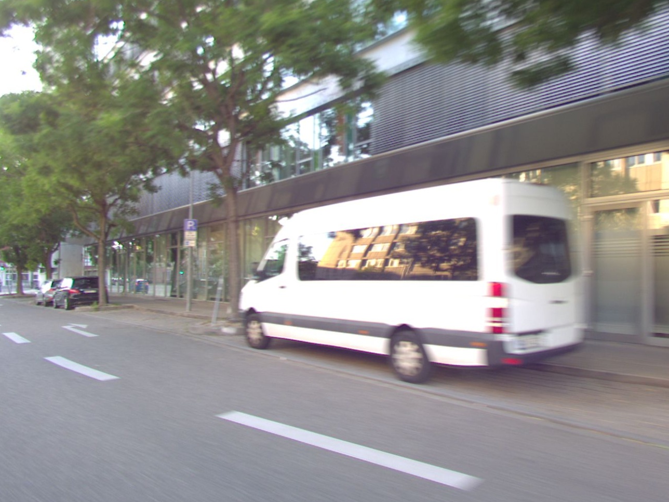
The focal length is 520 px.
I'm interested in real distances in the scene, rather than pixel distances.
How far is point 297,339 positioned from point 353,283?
1.86 meters

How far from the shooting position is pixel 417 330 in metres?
7.01

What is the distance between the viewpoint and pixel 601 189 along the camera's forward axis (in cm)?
992

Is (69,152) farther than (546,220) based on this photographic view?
Yes

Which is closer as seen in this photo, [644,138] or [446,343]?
[446,343]

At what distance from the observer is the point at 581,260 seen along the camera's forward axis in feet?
22.0

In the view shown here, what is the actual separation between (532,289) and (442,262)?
2524 millimetres

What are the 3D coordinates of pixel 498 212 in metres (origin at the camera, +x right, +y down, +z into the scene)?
(1.89, -0.43, 5.82)

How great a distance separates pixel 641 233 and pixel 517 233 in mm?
4974

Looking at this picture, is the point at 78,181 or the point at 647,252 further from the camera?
the point at 78,181

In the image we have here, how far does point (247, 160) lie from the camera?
46.2 ft

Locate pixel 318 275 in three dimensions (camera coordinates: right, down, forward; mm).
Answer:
(-261, 413, 9009)

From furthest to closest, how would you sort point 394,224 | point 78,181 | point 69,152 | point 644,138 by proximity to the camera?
point 78,181
point 69,152
point 644,138
point 394,224

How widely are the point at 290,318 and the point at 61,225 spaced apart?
27.1 metres

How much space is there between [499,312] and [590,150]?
563 cm

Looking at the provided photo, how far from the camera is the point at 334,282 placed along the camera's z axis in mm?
8217

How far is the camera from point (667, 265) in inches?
342

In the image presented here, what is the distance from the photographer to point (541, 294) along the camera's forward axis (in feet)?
19.3

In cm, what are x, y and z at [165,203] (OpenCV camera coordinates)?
(-908, -247, 2919)

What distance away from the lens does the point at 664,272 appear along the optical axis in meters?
8.72

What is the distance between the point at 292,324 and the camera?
356 inches

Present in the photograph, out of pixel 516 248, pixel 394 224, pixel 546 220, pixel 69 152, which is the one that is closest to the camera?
pixel 516 248

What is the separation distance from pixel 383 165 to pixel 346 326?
224 inches
